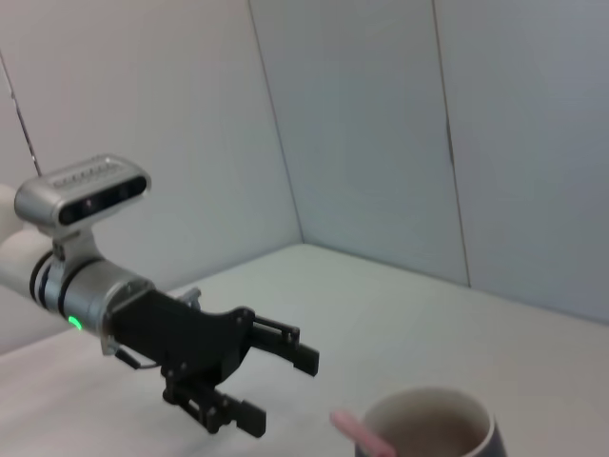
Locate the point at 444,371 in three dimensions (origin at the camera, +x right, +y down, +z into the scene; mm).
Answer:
(124, 132, 537)

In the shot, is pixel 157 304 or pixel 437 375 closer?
pixel 157 304

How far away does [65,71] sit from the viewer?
0.78 metres

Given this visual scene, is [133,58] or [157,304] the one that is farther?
[133,58]

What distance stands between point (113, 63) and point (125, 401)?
468mm

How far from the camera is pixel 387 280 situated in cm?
77.2

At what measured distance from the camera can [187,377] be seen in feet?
1.28

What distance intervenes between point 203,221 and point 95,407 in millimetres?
379

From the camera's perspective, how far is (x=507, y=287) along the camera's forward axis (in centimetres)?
64.6

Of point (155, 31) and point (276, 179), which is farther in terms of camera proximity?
point (276, 179)

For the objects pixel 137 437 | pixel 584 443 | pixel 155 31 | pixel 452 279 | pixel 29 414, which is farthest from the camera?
pixel 155 31

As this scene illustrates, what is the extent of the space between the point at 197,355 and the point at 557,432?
0.884 feet

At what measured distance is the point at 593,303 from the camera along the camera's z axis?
1.851 feet

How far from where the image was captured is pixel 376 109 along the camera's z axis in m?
0.71

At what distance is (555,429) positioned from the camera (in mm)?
434

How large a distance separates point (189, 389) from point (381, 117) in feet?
1.44

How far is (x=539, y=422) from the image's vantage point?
17.54 inches

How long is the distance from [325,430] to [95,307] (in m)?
0.21

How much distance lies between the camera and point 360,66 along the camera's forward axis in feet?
2.32

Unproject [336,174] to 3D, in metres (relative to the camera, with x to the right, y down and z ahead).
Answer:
(0.037, -0.081, 0.839)

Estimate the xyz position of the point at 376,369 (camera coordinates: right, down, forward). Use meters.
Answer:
(0.064, 0.136, 0.562)

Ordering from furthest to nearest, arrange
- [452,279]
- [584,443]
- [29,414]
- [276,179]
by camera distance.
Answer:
1. [276,179]
2. [452,279]
3. [29,414]
4. [584,443]

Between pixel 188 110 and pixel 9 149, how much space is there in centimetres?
25.1
